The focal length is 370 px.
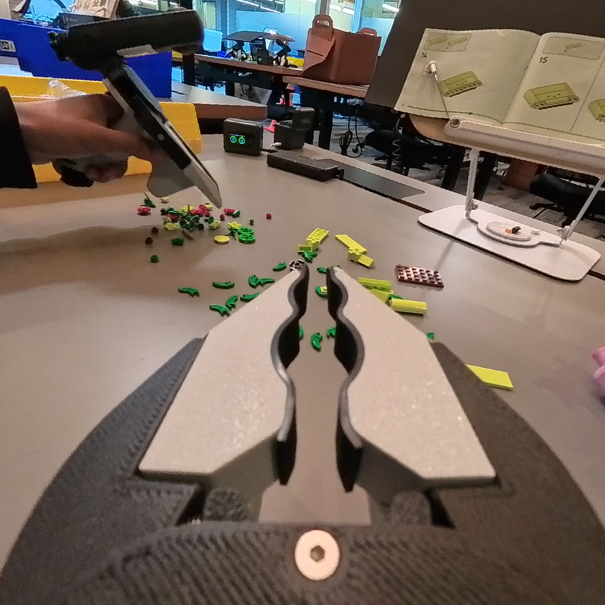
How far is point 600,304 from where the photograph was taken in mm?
381

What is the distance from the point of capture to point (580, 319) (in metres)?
0.352

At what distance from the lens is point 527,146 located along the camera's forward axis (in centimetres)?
39.1

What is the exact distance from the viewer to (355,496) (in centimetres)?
18.3

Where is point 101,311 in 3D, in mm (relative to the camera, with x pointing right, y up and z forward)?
(-153, -6, 288)

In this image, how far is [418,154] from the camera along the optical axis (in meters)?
2.142

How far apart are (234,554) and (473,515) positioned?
3.7cm

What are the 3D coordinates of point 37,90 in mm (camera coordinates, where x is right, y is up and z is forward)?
(-409, 329, 587)

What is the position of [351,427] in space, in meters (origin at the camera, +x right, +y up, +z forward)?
(0.010, -0.025, 0.072)

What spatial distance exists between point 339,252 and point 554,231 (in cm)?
39.4

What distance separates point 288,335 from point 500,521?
6.2cm

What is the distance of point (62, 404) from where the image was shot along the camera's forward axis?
214 mm

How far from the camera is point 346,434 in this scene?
0.071 m

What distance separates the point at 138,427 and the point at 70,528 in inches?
0.74

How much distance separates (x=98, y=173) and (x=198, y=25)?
0.171 metres

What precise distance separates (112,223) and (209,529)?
0.437 m

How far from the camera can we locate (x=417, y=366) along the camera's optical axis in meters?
0.086

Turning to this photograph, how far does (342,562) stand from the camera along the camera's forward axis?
49mm
